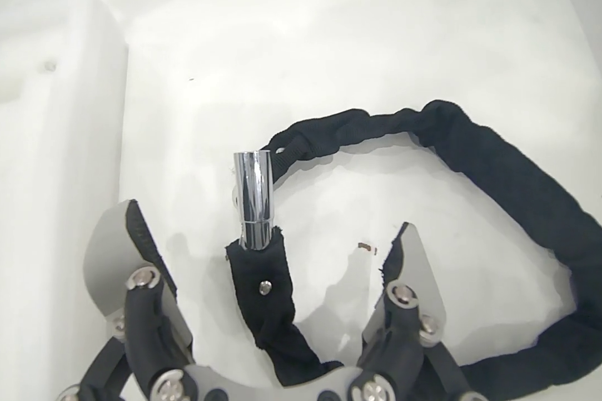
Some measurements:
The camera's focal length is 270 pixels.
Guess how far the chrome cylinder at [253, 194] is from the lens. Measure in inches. The depth is 5.0in.
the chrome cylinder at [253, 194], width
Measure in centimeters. Maybe 1.8cm.
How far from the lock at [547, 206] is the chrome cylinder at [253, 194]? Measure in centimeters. Roughly 16.3cm.
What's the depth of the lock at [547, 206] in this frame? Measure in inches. It's roughly 5.5in from the lens.
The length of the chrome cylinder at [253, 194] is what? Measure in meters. It's about 0.047m long.
